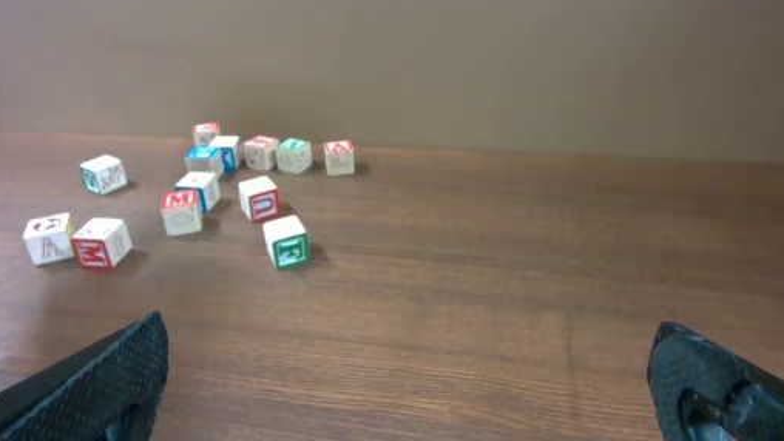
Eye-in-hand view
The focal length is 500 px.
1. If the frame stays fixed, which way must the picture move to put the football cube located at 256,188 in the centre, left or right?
right
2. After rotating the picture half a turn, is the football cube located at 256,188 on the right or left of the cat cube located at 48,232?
left
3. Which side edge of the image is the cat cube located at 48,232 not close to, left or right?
right
